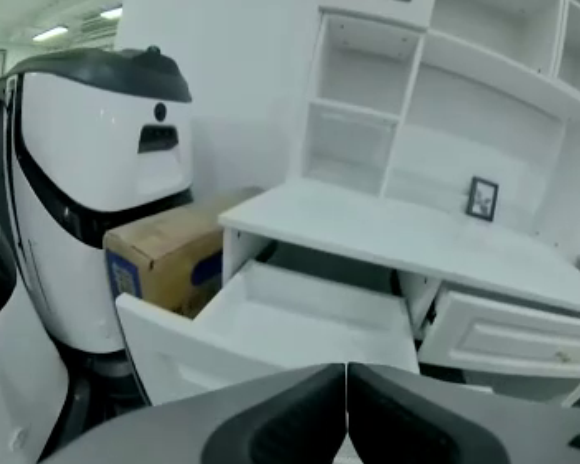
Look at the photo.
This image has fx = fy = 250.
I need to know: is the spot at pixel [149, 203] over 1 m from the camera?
no
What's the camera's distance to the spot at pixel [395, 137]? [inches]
approximately 25.7 in
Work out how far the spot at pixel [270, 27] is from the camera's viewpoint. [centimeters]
approximately 87.6 cm
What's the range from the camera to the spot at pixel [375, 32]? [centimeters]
approximately 60.5 cm
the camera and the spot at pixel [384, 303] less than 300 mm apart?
no
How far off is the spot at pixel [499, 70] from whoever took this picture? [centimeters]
approximately 53.2 cm
